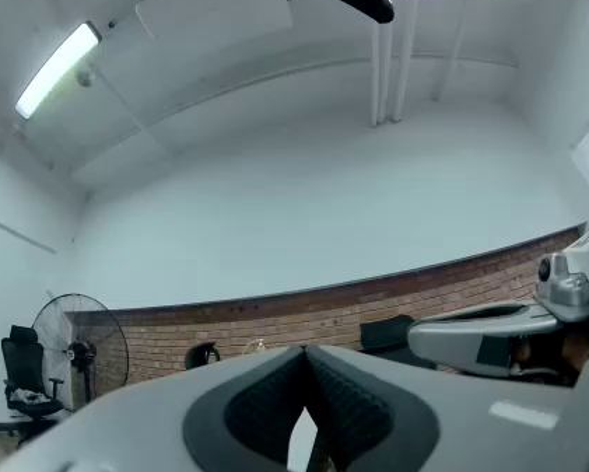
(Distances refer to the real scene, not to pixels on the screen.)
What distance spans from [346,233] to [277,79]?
4.941 feet

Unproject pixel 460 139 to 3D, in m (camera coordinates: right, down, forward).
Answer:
(1.528, -0.916, 1.553)

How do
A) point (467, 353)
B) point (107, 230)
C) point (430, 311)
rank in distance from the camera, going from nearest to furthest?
point (467, 353), point (430, 311), point (107, 230)

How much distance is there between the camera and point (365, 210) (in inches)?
56.63

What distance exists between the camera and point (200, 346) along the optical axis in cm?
102.6

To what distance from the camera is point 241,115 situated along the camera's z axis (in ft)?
6.37

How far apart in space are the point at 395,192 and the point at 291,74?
1375mm

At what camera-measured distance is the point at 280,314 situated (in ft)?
4.51

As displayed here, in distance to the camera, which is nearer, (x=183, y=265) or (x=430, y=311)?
(x=430, y=311)

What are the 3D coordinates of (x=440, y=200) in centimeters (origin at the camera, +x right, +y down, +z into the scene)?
(106.5, -26.7, 135.4)

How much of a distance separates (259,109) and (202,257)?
58.93 inches

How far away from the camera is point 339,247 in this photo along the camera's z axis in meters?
1.36

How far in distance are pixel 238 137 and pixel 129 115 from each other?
1.14 m

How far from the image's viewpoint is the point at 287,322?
1.34m

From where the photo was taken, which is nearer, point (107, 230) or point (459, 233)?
point (459, 233)

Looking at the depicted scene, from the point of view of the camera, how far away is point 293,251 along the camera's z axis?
4.642 ft

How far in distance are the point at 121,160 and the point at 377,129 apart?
2.83 metres

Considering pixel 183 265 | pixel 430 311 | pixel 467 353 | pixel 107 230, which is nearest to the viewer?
pixel 467 353

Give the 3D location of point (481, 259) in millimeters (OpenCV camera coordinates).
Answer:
(1368, 163, 1223)

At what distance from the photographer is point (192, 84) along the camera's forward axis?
5.398ft

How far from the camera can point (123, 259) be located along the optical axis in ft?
5.62

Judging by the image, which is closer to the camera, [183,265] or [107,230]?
[183,265]

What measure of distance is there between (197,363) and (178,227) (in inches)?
45.08
